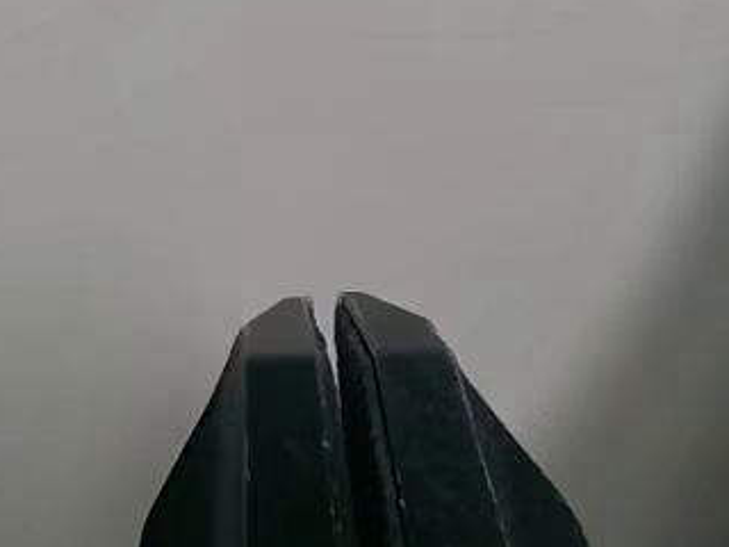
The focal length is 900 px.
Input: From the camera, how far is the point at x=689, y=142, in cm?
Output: 15.1 cm
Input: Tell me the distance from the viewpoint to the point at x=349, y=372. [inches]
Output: 3.2 in
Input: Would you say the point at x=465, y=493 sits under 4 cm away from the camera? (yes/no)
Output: no
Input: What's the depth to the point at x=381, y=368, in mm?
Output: 75 mm
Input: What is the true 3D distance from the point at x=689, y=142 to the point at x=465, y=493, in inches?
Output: 4.0 in
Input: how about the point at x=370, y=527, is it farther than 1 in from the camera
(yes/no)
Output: yes
